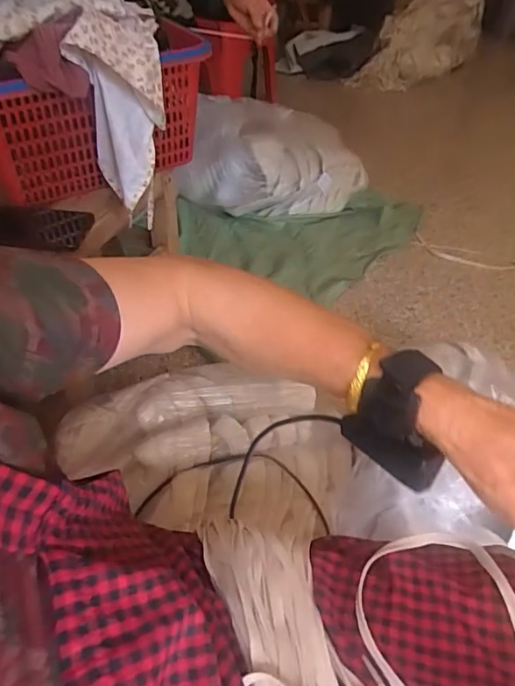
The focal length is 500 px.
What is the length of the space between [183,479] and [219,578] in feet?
1.03

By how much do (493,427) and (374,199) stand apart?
4.141 ft

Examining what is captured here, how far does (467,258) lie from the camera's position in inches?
53.04

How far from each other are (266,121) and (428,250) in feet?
1.84

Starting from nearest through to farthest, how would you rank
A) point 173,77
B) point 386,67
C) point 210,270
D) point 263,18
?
point 210,270 < point 173,77 < point 263,18 < point 386,67

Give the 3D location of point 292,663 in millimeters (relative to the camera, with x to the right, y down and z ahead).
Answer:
(22, 201, 314)

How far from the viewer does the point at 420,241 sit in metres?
1.37

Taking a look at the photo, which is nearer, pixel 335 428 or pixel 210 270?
pixel 210 270

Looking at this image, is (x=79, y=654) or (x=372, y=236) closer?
(x=79, y=654)

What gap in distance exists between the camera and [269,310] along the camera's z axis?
1.138 ft

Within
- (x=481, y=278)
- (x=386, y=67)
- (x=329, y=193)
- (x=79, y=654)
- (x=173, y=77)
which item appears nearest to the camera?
(x=79, y=654)

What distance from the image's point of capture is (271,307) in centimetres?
34.7

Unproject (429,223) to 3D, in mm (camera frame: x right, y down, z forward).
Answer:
(486, -338, 1422)

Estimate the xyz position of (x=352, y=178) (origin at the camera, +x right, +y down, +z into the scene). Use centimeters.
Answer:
(26.8, -46.6, 142.0)

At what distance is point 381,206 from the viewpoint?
4.671ft

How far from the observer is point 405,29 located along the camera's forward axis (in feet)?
6.84

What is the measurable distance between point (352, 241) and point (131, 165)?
853 millimetres

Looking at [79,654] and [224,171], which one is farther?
[224,171]

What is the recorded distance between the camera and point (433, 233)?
4.643 ft

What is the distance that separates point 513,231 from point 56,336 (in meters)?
1.42

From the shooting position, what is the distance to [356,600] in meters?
0.35

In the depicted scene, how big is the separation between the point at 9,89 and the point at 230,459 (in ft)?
1.66

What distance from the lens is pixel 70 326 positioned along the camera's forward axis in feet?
0.92
